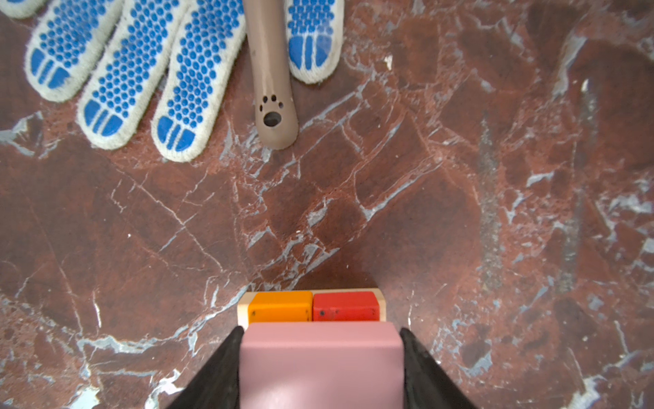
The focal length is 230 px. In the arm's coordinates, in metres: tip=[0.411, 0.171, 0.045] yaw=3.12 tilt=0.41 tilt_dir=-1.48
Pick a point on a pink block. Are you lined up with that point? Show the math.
Pink block: at (322, 365)
Going straight down, the gripper lands at: (316, 338)
Error right in the image ≈ 0.003 m
Error up in the image ≈ -0.004 m
Image right, in the arm's axes = (cos(yaw), sin(yaw)) = (cos(3.12), sin(3.12)) = (-1.000, 0.022)
Image up, in the arm's axes = (-sin(yaw), cos(yaw)) = (-0.022, -1.000)
Move = error right × image right + error up × image up = 0.003 × (-1.000, 0.022) + (-0.004) × (-0.022, -1.000) = (-0.003, 0.004) m
New position = tip + move = (0.411, 0.171) + (-0.003, 0.004) = (0.408, 0.175) m
Length of the move = √((-0.003)² + 0.004²) = 0.005 m
Lined up (within 0.02 m)? 0.005 < 0.02, so yes
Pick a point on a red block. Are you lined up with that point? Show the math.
Red block: at (345, 305)
Going straight down, the gripper lands at: (316, 338)
Error right in the image ≈ 0.013 m
Error up in the image ≈ 0.008 m
Image right, in the arm's axes = (cos(yaw), sin(yaw)) = (cos(3.12), sin(3.12)) = (-1.000, 0.022)
Image up, in the arm's axes = (-sin(yaw), cos(yaw)) = (-0.022, -1.000)
Move = error right × image right + error up × image up = 0.013 × (-1.000, 0.022) + 0.008 × (-0.022, -1.000) = (-0.013, -0.008) m
New position = tip + move = (0.411, 0.171) + (-0.013, -0.008) = (0.398, 0.163) m
Length of the move = √((-0.013)² + (-0.008)²) = 0.015 m
Lined up (within 0.02 m)? 0.015 < 0.02, so yes
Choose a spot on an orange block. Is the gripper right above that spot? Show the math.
Orange block: at (280, 305)
Going straight down, the gripper lands at: (316, 338)
Error right in the image ≈ -0.016 m
Error up in the image ≈ 0.009 m
Image right, in the arm's axes = (cos(yaw), sin(yaw)) = (cos(3.12), sin(3.12)) = (-1.000, 0.022)
Image up, in the arm's axes = (-sin(yaw), cos(yaw)) = (-0.022, -1.000)
Move = error right × image right + error up × image up = -0.016 × (-1.000, 0.022) + 0.009 × (-0.022, -1.000) = (0.016, -0.009) m
New position = tip + move = (0.411, 0.171) + (0.016, -0.009) = (0.427, 0.162) m
Length of the move = √(0.016² + (-0.009)²) = 0.018 m
Lined up (within 0.02 m)? 0.018 < 0.02, so yes
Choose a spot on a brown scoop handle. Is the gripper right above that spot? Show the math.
Brown scoop handle: at (270, 89)
Going straight down, the gripper lands at: (316, 338)
Error right in the image ≈ -0.022 m
Error up in the image ≈ 0.103 m
Image right, in the arm's axes = (cos(yaw), sin(yaw)) = (cos(3.12), sin(3.12)) = (-1.000, 0.022)
Image up, in the arm's axes = (-sin(yaw), cos(yaw)) = (-0.022, -1.000)
Move = error right × image right + error up × image up = -0.022 × (-1.000, 0.022) + 0.103 × (-0.022, -1.000) = (0.020, -0.103) m
New position = tip + move = (0.411, 0.171) + (0.020, -0.103) = (0.431, 0.068) m
Length of the move = √(0.020² + (-0.103)²) = 0.105 m
Lined up (within 0.02 m)? 0.105 ≥ 0.02, so no
